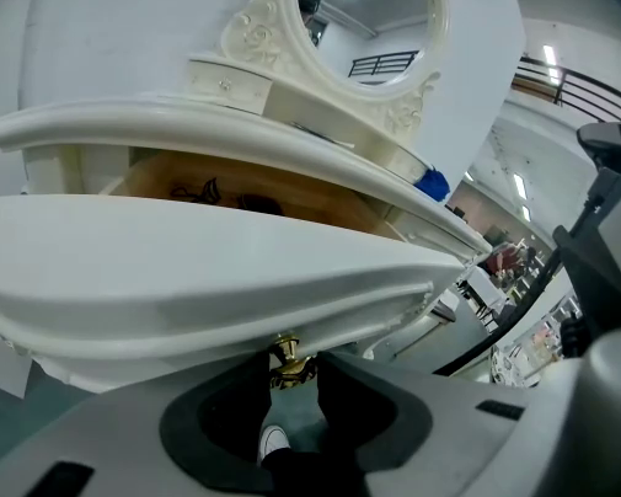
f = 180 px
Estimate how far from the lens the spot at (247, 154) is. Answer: I'd say 127 mm.
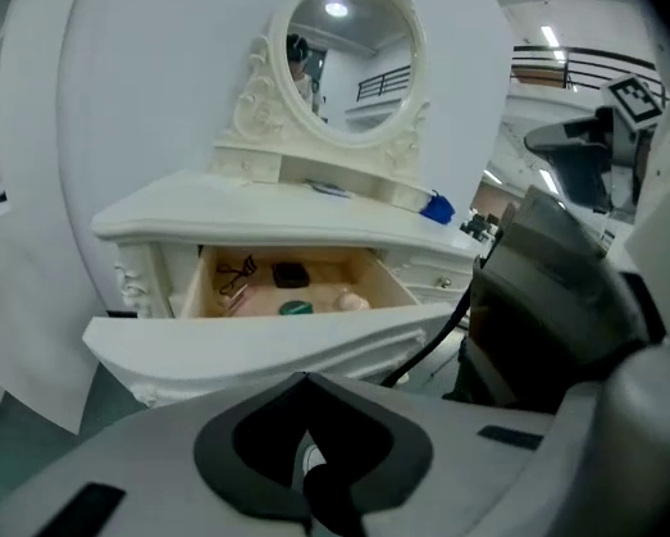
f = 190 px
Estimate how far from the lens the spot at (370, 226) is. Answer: I'd say 357 mm.
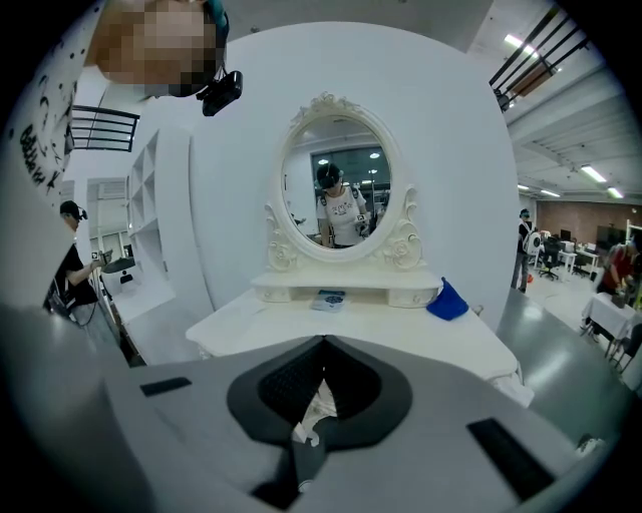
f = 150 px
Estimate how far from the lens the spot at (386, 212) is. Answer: I'd say 540 mm.
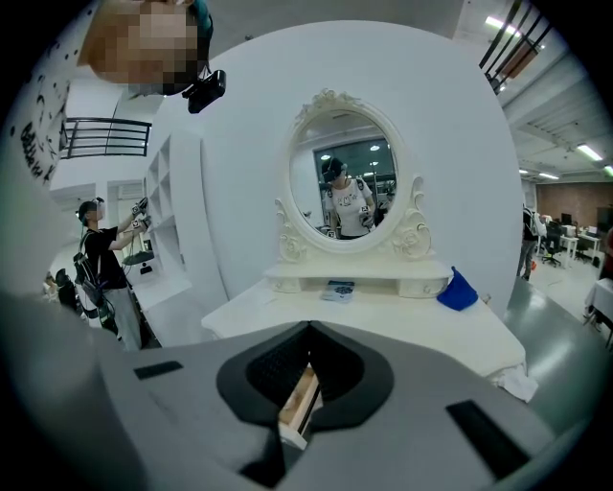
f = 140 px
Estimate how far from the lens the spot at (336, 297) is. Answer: I'd say 522 mm.
